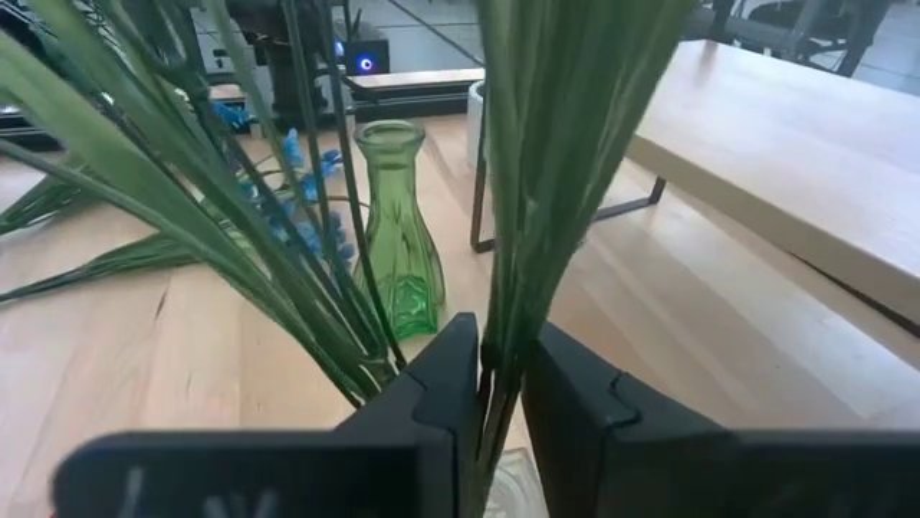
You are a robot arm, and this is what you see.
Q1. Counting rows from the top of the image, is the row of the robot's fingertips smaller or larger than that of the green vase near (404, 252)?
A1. larger

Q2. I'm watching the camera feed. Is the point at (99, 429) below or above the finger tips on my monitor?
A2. below

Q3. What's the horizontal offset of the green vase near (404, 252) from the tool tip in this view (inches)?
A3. 1.7 in left

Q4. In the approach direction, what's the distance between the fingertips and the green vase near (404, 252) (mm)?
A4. roughly 165 mm

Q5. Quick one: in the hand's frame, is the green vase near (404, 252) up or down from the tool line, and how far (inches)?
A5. 1.5 in down

